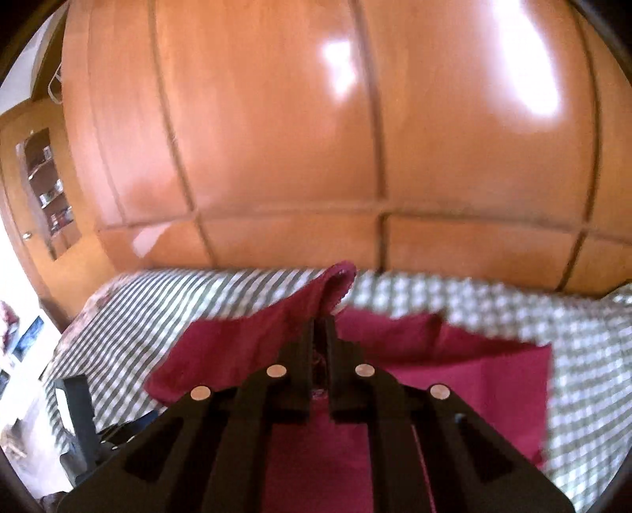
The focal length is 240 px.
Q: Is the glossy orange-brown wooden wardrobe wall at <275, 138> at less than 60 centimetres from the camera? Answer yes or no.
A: Yes
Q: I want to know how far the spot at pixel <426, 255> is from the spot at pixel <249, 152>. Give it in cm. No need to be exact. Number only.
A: 34
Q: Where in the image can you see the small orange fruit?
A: Not in view
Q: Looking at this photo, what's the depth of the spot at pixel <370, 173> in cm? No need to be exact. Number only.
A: 33
